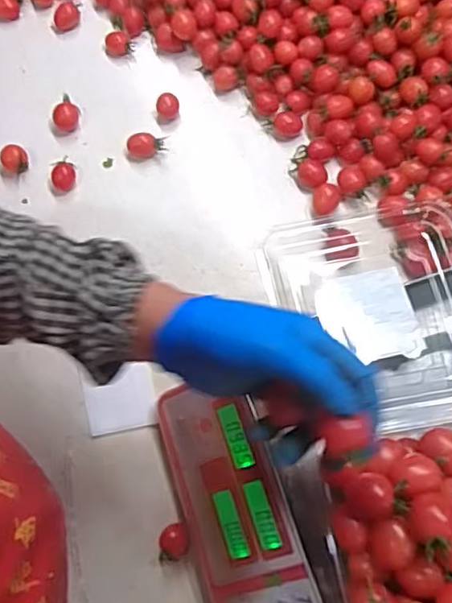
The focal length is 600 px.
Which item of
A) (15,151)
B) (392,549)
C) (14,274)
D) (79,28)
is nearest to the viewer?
(14,274)

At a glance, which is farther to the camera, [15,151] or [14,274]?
[15,151]

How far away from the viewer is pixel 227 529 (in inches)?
21.55

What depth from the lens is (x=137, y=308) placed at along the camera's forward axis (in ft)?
1.233

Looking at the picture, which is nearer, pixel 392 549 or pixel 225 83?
pixel 392 549

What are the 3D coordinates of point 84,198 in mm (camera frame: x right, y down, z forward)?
(-165, -121, 689)

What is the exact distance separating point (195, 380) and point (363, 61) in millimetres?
476

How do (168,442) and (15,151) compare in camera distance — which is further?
(15,151)

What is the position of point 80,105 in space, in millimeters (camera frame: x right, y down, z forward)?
(-175, -236, 700)

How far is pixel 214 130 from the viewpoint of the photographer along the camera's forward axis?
2.325ft

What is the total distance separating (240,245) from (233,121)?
6.30 inches

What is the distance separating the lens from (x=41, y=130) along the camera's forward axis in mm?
697

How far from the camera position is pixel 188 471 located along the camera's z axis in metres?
0.575

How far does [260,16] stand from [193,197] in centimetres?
22.6

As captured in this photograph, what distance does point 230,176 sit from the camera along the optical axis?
69.0 cm

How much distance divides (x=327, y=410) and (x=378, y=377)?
0.579ft

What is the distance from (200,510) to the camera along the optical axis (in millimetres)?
566

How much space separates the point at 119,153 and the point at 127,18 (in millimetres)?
180

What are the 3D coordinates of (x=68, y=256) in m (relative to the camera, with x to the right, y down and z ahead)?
(-0.104, -0.030, 0.392)

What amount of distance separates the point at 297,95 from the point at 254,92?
51 millimetres

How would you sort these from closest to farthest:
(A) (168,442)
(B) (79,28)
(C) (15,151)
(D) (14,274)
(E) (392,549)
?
(D) (14,274) < (E) (392,549) < (A) (168,442) < (C) (15,151) < (B) (79,28)

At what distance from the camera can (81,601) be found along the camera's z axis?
56.8 centimetres

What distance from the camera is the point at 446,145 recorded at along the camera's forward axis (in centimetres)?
67.2
